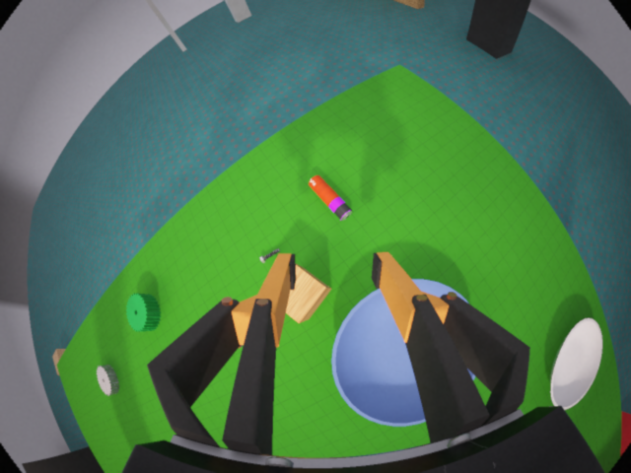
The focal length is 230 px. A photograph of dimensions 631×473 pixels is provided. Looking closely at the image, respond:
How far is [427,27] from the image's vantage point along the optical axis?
1.167 meters

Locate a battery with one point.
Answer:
(330, 197)

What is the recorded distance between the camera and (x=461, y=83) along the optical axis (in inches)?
38.43

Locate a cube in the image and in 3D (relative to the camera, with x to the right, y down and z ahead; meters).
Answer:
(306,295), at (-0.007, 0.045, 0.175)

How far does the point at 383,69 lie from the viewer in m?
1.089

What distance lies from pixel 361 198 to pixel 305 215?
0.058 meters

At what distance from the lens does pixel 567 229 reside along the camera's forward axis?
2.213 ft

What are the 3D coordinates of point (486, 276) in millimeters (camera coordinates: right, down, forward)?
(163, 38, 180)

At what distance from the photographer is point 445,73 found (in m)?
1.013

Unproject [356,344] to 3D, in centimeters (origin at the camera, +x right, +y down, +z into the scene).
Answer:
(3.5, 9.1, 18.1)

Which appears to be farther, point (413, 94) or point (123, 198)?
point (123, 198)

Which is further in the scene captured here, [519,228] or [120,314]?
[120,314]

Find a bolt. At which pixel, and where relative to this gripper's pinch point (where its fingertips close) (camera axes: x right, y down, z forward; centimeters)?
(269, 255), offset (-5.6, -0.1, 7.4)

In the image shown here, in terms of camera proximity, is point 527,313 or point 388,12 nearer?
point 527,313

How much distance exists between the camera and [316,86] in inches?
44.60

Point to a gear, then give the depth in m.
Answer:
(143,312), 0.215 m

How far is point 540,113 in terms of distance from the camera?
0.831 meters

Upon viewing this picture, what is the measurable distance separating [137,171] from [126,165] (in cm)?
24.4

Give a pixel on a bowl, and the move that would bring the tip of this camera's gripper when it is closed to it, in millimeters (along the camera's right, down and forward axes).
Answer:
(379, 362), offset (43, 90, 32)

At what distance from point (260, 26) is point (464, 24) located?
1.871m

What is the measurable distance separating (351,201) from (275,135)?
128 millimetres

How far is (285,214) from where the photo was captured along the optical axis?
0.769 feet
